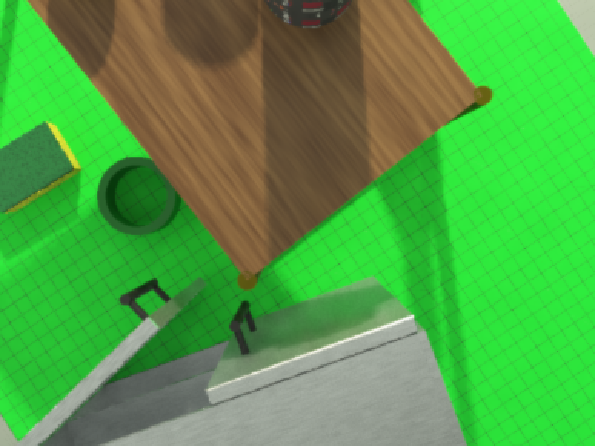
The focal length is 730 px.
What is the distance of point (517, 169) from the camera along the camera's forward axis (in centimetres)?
93.6

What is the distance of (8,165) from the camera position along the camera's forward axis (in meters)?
0.898

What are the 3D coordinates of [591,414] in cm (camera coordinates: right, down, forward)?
(37.6, 24.5, 94.5)

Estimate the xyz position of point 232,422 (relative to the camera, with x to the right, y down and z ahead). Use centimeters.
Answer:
(-5.5, 16.7, 61.5)

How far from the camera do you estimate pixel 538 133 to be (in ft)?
3.065

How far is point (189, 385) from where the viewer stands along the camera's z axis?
0.775 m

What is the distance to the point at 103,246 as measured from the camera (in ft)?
3.079

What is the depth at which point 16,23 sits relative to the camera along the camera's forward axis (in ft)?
3.050

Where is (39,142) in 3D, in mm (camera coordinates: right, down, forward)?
(-321, -101, 897)

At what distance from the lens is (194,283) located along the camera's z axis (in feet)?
2.867

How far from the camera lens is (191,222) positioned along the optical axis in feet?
3.076

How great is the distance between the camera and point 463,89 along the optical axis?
0.659 m
